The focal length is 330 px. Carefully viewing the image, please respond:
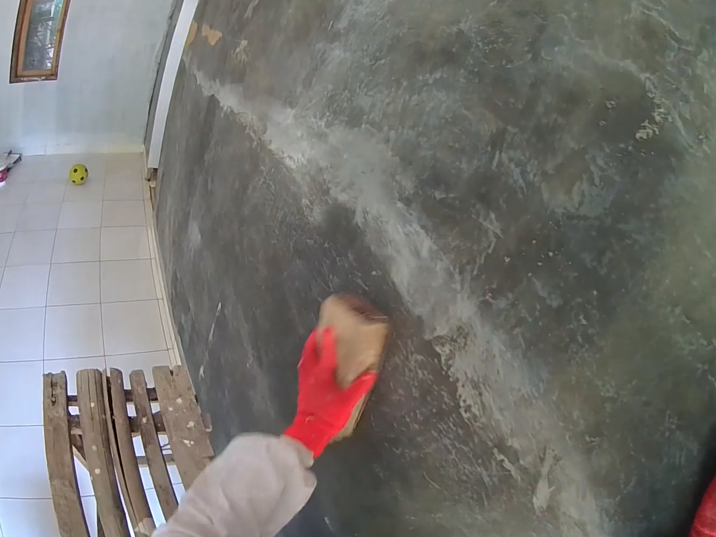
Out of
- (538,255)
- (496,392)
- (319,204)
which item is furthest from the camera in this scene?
(319,204)

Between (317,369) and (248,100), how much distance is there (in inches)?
26.45

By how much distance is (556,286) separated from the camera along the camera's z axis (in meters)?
0.27

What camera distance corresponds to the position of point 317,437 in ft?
1.32

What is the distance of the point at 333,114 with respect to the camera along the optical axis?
0.49 m

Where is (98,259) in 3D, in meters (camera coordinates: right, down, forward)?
(-1.829, -0.068, 1.821)

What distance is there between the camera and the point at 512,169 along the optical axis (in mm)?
293

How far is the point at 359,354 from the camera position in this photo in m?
0.42

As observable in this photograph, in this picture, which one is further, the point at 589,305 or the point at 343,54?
the point at 343,54

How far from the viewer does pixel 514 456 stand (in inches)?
11.52

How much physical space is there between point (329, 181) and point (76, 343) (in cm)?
185.8

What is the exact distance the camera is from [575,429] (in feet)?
0.80

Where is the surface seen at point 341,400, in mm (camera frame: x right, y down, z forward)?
(-18, 178, 422)

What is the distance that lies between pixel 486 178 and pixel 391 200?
136 millimetres

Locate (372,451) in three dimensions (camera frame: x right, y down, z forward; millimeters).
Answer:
(32, 284, 461)

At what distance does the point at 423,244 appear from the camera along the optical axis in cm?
38.7

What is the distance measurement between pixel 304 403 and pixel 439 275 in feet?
0.86

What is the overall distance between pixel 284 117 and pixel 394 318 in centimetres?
44.9

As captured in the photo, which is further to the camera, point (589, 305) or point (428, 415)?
point (428, 415)

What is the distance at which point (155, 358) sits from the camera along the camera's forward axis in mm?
1605

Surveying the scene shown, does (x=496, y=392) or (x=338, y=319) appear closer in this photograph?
(x=496, y=392)

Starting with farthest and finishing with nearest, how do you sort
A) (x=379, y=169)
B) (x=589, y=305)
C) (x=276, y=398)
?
(x=276, y=398), (x=379, y=169), (x=589, y=305)

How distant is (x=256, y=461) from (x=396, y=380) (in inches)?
8.28
